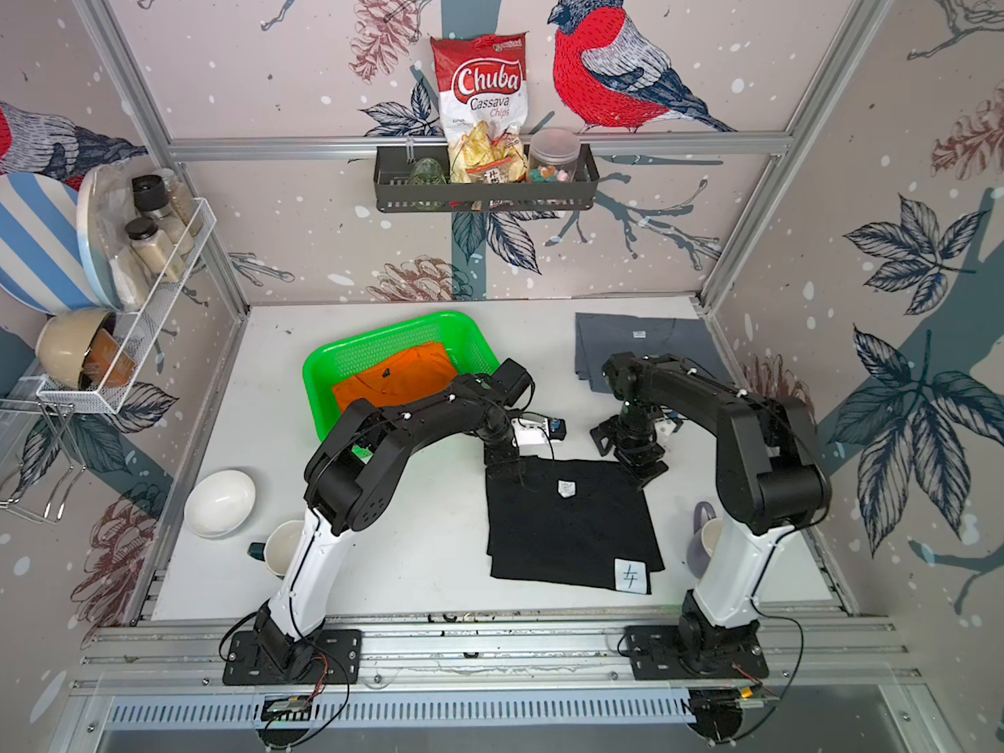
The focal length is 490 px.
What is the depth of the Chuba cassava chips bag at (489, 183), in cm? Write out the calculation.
Opposite edges: (450, 183), (528, 183)
Real size: about 14.6 cm
Size in pixels = 528 - 450 = 78 px
Distance from the camera = focal length * real size / size in pixels = 490 * 14.6 / 78 = 91.7 cm
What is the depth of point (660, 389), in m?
0.70
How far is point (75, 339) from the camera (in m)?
0.61
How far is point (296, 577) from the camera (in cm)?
60.7
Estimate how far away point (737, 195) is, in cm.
108.9
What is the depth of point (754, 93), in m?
0.91
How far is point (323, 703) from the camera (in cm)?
71.4
